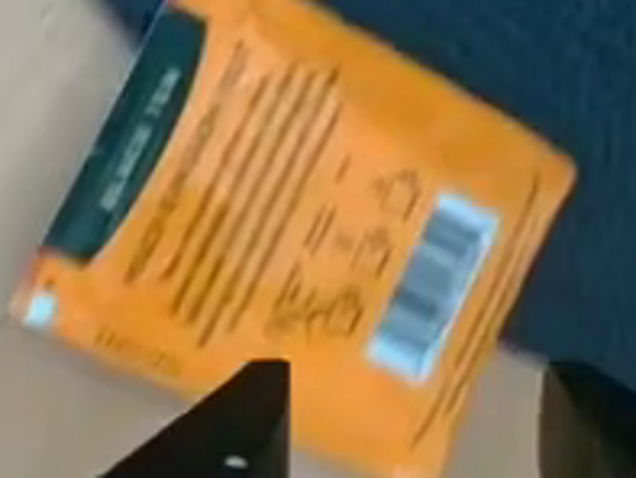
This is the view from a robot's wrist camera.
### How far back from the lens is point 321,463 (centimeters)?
18.2 cm

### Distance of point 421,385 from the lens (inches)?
7.0 in

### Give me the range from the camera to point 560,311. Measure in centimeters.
19.3 cm

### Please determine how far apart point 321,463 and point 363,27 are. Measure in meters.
0.076 m

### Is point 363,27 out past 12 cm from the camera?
yes

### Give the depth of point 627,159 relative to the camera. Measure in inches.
7.8 in

